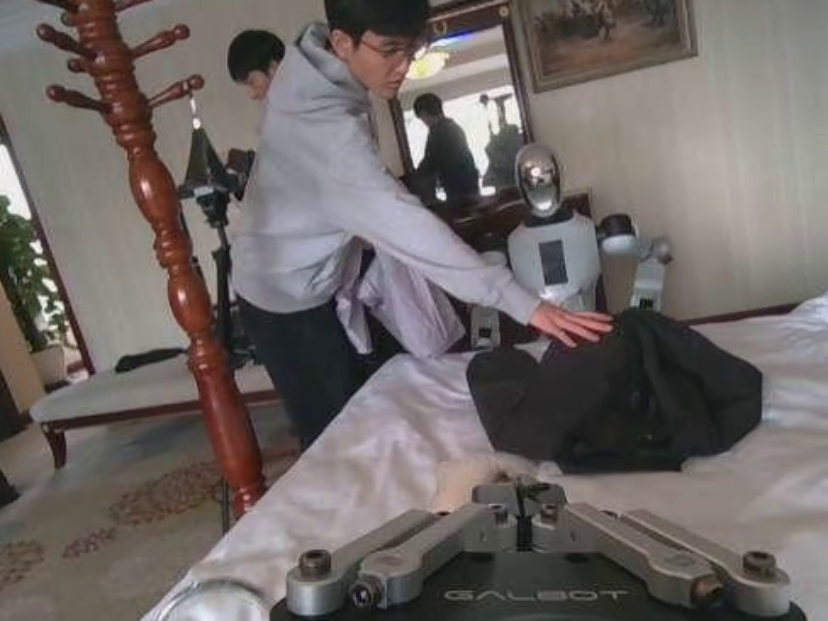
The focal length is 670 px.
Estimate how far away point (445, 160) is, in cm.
350.1
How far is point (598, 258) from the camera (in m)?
2.111
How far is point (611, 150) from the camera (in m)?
3.387
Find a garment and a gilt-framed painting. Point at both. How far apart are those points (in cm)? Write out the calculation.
Garment: pixel (648, 397), depth ≈ 111.4 cm
Gilt-framed painting: pixel (608, 2), depth ≈ 317.9 cm
Offset across the image ≈ 176.2 cm
Depth offset = 317.9 − 111.4 = 206.5 cm
Total distance = √(offset across the image² + depth offset²) = √(176.2² + 206.5²) = 271.5 cm
